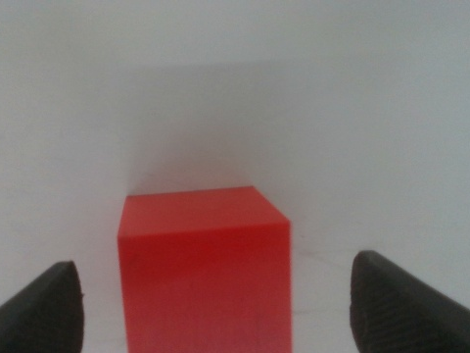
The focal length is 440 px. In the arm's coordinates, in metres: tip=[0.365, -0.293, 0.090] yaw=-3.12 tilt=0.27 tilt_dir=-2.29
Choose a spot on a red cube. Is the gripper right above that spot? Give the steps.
Red cube: pixel (204, 267)
Where the gripper would land: (211, 271)
Offset right in the image ≈ -0.002 m
Offset up in the image ≈ 0.002 m
Image right, in the arm's axes = (cos(yaw), sin(yaw)) = (cos(-3.12), sin(-3.12)) = (-1.000, -0.022)
Image up, in the arm's axes = (-sin(yaw), cos(yaw)) = (0.022, -1.000)
Move = offset right × image right + offset up × image up = -0.002 × (-1.000, -0.022) + 0.002 × (0.022, -1.000) = (0.002, -0.002) m
Goal = tip + move = (0.365, -0.293) + (0.002, -0.002) = (0.367, -0.295) m
Length of the move = √(0.002² + (-0.002)²) = 0.003 m
Lined up (within 0.02 m)? 0.003 < 0.02, so yes
